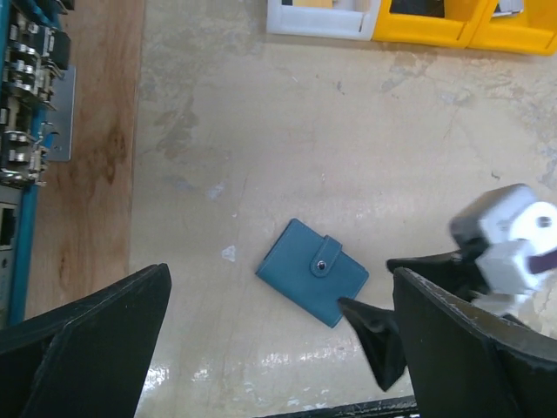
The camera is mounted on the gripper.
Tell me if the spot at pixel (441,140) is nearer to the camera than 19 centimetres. nope
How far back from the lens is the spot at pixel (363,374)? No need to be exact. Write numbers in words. forty-two centimetres
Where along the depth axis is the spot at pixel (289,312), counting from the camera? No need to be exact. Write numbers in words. forty-two centimetres
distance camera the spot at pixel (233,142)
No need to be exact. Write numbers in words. forty-two centimetres
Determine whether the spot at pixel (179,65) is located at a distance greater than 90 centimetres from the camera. nope
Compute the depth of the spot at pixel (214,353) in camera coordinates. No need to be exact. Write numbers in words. forty centimetres
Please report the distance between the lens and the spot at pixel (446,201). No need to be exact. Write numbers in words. forty-five centimetres
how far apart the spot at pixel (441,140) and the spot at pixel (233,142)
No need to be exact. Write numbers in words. twenty-five centimetres
